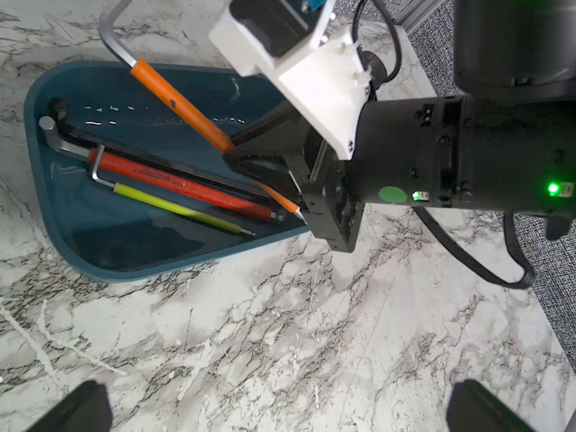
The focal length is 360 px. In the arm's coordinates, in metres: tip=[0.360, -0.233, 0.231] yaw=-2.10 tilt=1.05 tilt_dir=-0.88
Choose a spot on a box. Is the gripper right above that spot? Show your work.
Box: pixel (109, 249)
Going straight down, the gripper lands at: (116, 395)
Error right in the image ≈ -0.026 m
Error up in the image ≈ 0.097 m
Image right, in the arm's axes = (cos(yaw), sin(yaw)) = (cos(-2.10), sin(-2.10)) = (-0.505, -0.863)
Image up, in the arm's axes = (-sin(yaw), cos(yaw)) = (0.863, -0.505)
Move = error right · image right + error up · image up = -0.026 · (-0.505, -0.863) + 0.097 · (0.863, -0.505) = (0.097, -0.027) m
Target = tip + move = (0.360, -0.233) + (0.097, -0.027) = (0.457, -0.260) m
Distance to move = √(0.097² + (-0.027)²) = 0.101 m
Lined up (within 0.02 m)? 0.101 ≥ 0.02, so no
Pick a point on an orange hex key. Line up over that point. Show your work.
Orange hex key: pixel (175, 100)
Going straight down, the gripper lands at: (116, 395)
Error right in the image ≈ -0.022 m, after correcting for the viewing angle (in raw pixels, the point is right of the landing spot)
Error up in the image ≈ 0.140 m
Image right, in the arm's axes = (cos(yaw), sin(yaw)) = (cos(-2.10), sin(-2.10)) = (-0.505, -0.863)
Image up, in the arm's axes = (-sin(yaw), cos(yaw)) = (0.863, -0.505)
Move = error right · image right + error up · image up = -0.022 · (-0.505, -0.863) + 0.140 · (0.863, -0.505) = (0.132, -0.052) m
Target = tip + move = (0.360, -0.233) + (0.132, -0.052) = (0.492, -0.285) m
Distance to move = √(0.132² + (-0.052)²) = 0.142 m
Lined up before moving (within 0.02 m)? 0.142 ≥ 0.02, so no
